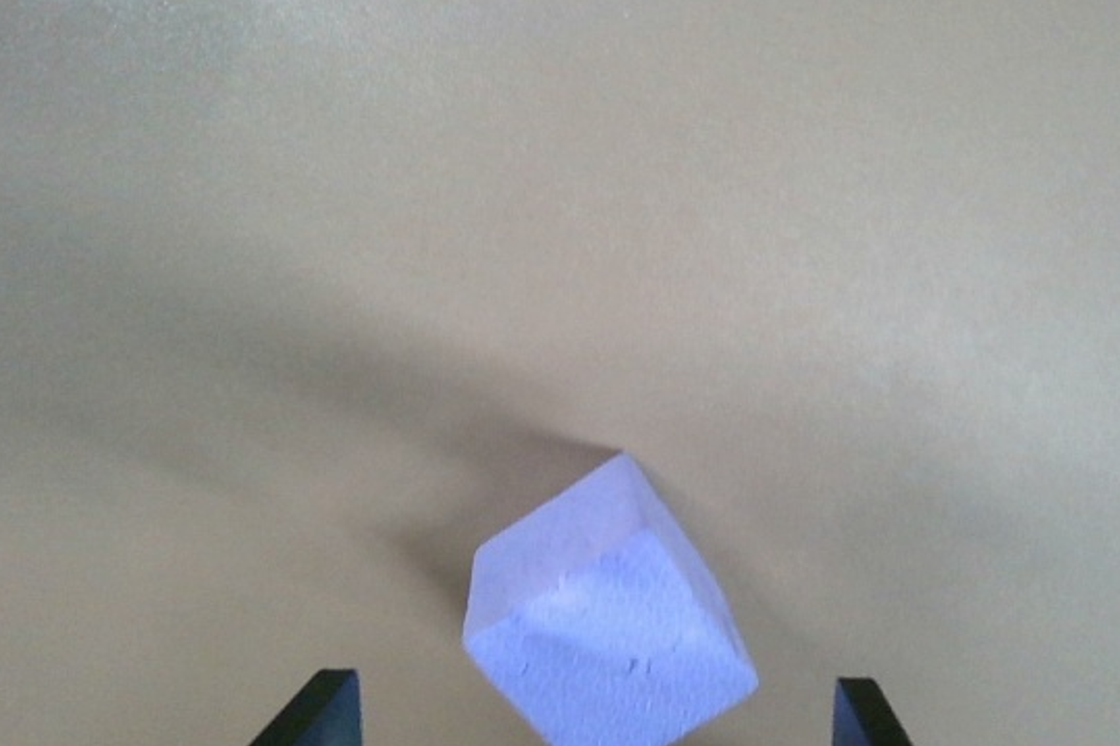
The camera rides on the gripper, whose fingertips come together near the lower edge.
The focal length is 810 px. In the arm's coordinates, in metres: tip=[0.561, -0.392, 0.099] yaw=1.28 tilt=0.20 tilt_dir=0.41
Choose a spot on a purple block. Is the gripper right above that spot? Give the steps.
Purple block: at (603, 630)
Going straight down, the gripper lands at: (586, 617)
Offset right in the image ≈ 0.005 m
Offset up in the image ≈ -0.005 m
Image right, in the arm's axes = (cos(yaw), sin(yaw)) = (cos(1.28), sin(1.28)) = (0.287, 0.958)
Image up, in the arm's axes = (-sin(yaw), cos(yaw)) = (-0.958, 0.287)
Move = offset right × image right + offset up × image up = 0.005 × (0.287, 0.958) + (-0.005) × (-0.958, 0.287) = (0.006, 0.003) m
New position = tip + move = (0.561, -0.392) + (0.006, 0.003) = (0.567, -0.389) m
Distance to move = √(0.006² + 0.003²) = 0.007 m
Lined up (within 0.02 m)? 0.007 < 0.02, so yes
